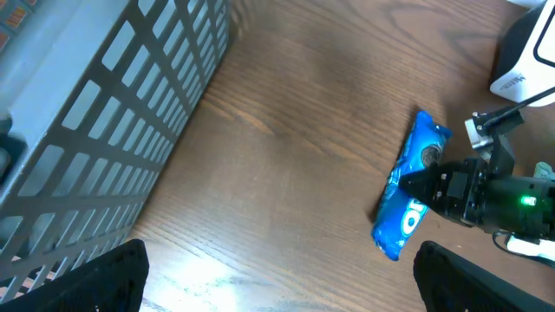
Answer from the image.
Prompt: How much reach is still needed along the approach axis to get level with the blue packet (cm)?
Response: 20.7 cm.

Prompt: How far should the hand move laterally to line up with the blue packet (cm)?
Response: Right by 15.0 cm.

